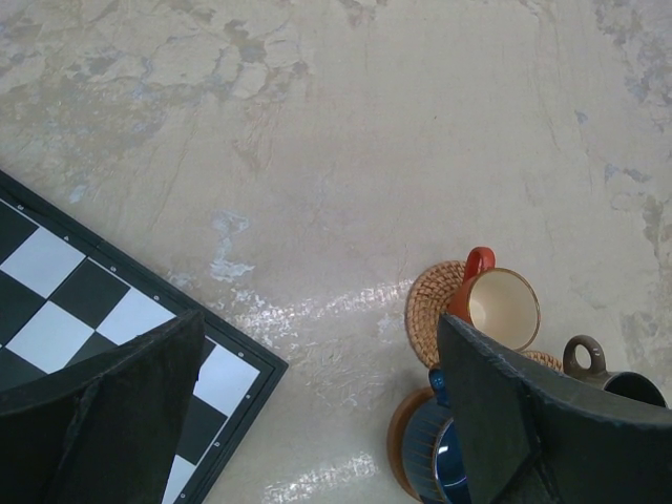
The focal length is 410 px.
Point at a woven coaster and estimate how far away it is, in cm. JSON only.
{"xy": [431, 294], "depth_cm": 35.7}
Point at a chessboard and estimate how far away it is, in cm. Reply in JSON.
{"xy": [76, 298], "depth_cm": 26.9}
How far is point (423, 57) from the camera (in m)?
0.427
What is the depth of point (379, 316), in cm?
34.5
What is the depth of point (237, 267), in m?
0.324
